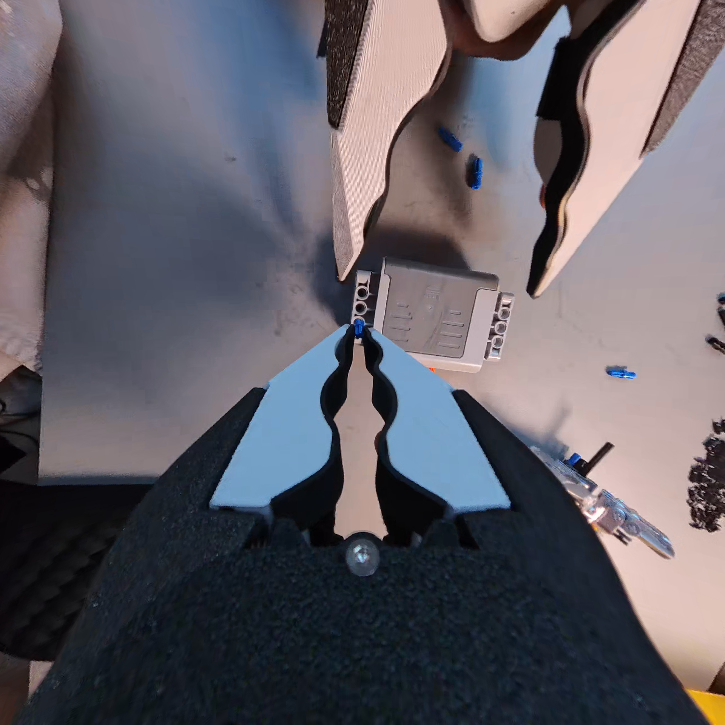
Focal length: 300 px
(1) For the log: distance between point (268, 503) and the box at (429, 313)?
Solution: 12.7 centimetres
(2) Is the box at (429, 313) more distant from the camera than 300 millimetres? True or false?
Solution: false
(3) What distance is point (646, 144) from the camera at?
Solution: 10.4 centimetres
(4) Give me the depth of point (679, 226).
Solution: 19.3 centimetres
